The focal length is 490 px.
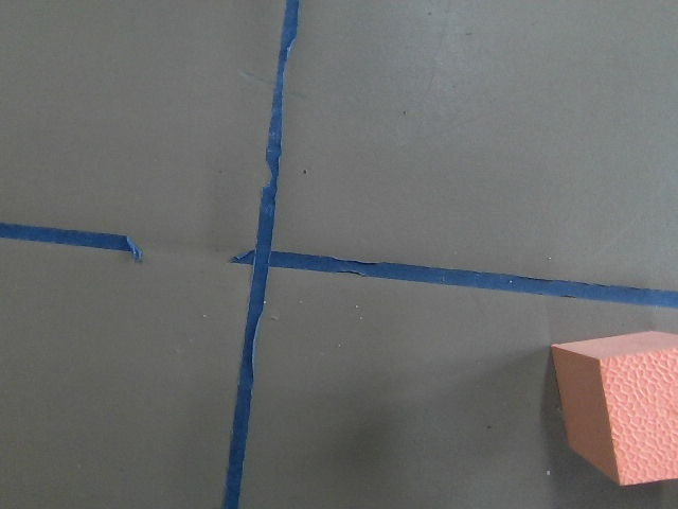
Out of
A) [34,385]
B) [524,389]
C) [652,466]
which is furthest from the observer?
[34,385]

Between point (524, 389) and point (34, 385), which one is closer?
point (524, 389)

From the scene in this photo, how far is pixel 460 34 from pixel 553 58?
60 mm

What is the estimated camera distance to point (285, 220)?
31.1 centimetres

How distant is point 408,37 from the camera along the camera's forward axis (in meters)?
0.313

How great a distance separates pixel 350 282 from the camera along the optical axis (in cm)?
30.5

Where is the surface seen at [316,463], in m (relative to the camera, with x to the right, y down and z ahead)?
(-0.015, 0.129, 0.299)

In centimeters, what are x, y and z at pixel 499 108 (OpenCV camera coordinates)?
(9.9, -9.0, 30.6)

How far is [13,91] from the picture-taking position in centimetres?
32.9

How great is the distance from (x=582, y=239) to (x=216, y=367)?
239 millimetres

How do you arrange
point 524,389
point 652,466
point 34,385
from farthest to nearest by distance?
point 34,385 → point 524,389 → point 652,466

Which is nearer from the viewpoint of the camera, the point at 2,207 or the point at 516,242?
the point at 516,242

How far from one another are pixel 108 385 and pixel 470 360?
228 mm

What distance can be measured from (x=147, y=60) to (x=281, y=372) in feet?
0.727

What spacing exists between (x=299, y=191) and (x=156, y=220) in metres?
0.095

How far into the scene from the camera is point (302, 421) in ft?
0.989

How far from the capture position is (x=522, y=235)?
300 millimetres

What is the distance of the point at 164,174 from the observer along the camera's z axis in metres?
0.318

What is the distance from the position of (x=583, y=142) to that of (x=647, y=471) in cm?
18.5

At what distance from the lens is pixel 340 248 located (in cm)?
30.7

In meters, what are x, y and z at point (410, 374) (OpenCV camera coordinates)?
(0.043, 0.074, 0.299)

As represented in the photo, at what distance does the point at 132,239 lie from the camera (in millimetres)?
317
